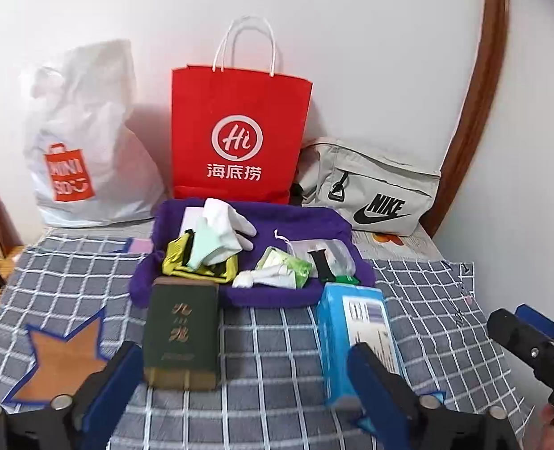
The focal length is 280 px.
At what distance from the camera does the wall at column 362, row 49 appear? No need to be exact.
The camera's distance to the wall at column 362, row 49 comes out to 50 cm.

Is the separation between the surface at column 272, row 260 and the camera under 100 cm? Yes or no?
yes

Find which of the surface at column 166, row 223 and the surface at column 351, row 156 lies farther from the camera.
Depth comparison of the surface at column 166, row 223 and the surface at column 351, row 156: the farther is the surface at column 351, row 156.

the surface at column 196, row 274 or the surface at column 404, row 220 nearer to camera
Checking the surface at column 196, row 274 against the surface at column 404, row 220, the one with less depth is the surface at column 196, row 274.

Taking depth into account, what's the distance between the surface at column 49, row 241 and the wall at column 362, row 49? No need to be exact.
Between the surface at column 49, row 241 and the wall at column 362, row 49, the distance is 73 cm.

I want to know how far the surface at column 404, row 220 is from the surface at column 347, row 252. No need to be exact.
The surface at column 347, row 252 lies at a distance from the surface at column 404, row 220 of about 21 cm.

